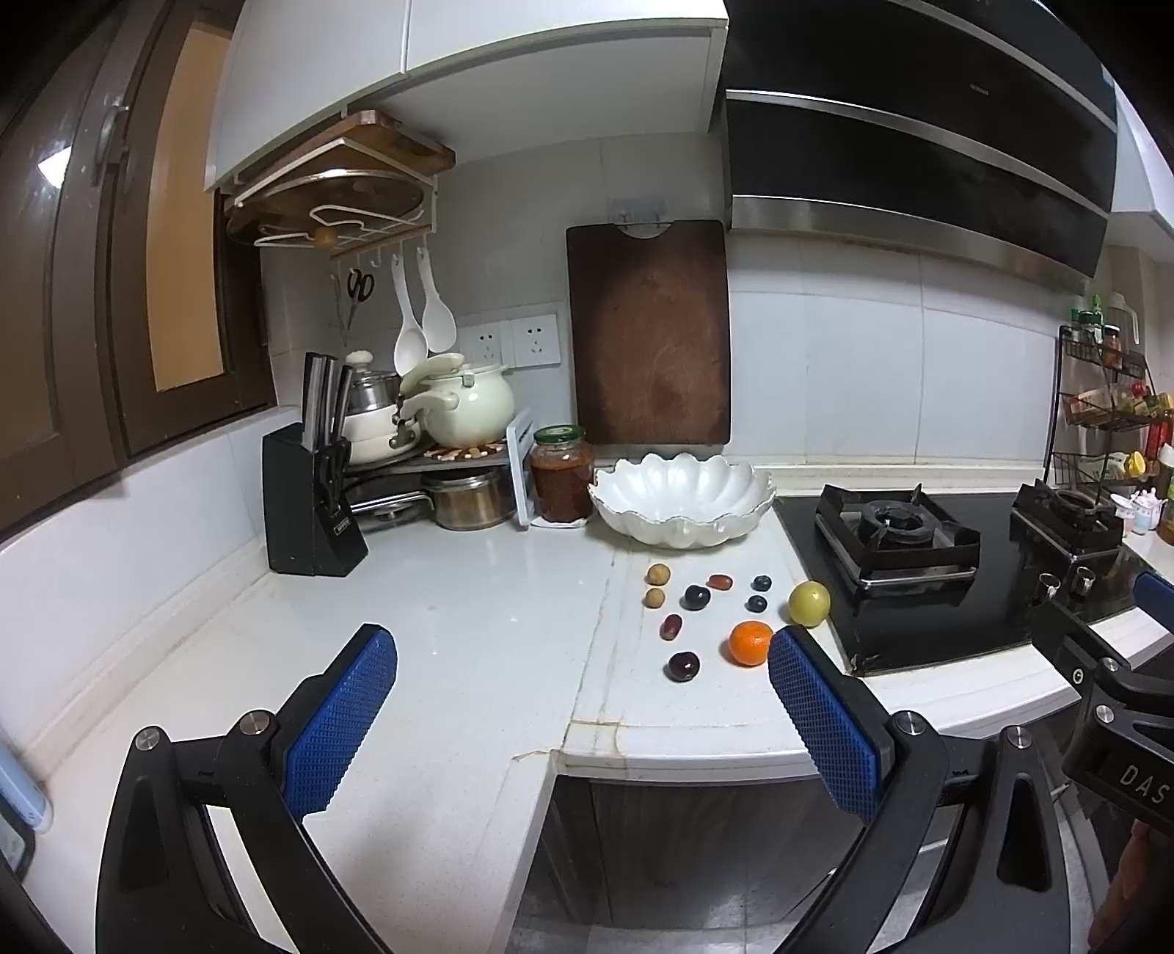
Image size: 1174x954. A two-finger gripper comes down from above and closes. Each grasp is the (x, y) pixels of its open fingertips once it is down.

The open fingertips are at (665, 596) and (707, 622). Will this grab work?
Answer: No

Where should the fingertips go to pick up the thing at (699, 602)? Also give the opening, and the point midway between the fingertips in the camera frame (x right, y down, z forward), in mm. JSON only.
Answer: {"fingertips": [[676, 590], [718, 616]], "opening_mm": 69, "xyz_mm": [128, 118, 487]}

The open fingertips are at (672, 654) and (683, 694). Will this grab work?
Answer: Yes

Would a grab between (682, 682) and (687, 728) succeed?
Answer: No

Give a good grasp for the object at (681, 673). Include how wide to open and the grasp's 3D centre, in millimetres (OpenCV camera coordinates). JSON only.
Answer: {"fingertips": [[659, 691], [701, 650]], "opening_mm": 69, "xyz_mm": [93, 160, 391]}

